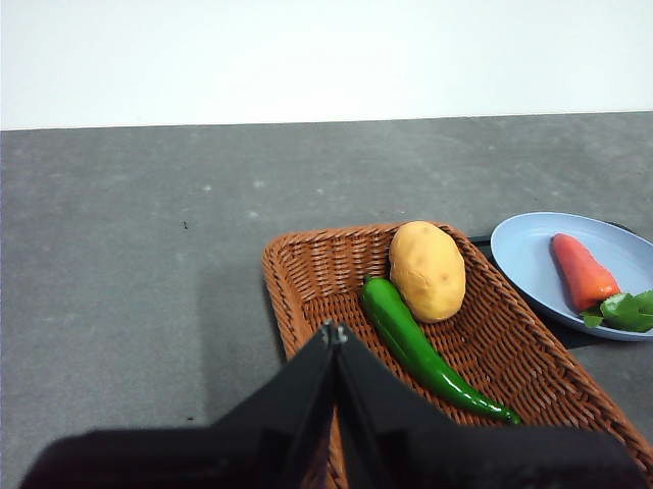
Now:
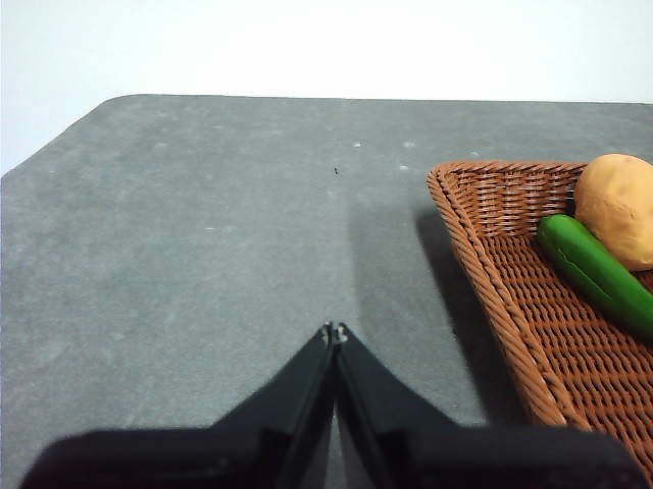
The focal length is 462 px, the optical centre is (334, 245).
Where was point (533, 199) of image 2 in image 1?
[358, 259]
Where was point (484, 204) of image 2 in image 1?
[317, 268]
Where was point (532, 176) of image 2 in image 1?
[355, 241]
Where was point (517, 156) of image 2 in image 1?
[356, 190]
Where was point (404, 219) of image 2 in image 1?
[251, 280]
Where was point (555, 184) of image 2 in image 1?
[376, 245]
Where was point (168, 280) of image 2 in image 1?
[8, 394]
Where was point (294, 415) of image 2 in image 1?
on the gripper
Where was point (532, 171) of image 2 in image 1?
[355, 236]
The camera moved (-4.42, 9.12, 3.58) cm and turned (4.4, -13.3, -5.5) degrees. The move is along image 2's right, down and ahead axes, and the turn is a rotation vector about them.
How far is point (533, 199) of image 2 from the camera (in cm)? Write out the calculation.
Same point in image 1: (358, 259)
Lens distortion: small
With the camera's turn undone = (358, 259) rotated by (-4.4, 13.3, 5.5) degrees = (466, 304)
Shift in y = 304 - 199 = 105 px
Pixels from centre = 304 - 245 = 59 px
Depth = (focal length * move down - pixels from centre * move ahead) / shift = (462 * 9.12 - 59 * 3.58) / 105 = (4213.44 - 211.22) / 105 = 4002.22 / 105 = 38.1 cm
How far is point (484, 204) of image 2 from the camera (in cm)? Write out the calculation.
Same point in image 1: (317, 268)
Lens distortion: small
With the camera's turn undone = (317, 268) rotated by (-4.4, 13.3, 5.5) degrees = (422, 308)
Shift in y = 308 - 204 = 104 px
Pixels from centre = 308 - 245 = 63 px
Depth = (focal length * move down - pixels from centre * move ahead) / shift = (462 * 9.12 - 63 * 3.58) / 104 = (4213.44 - 225.54) / 104 = 3987.9 / 104 = 38.3 cm
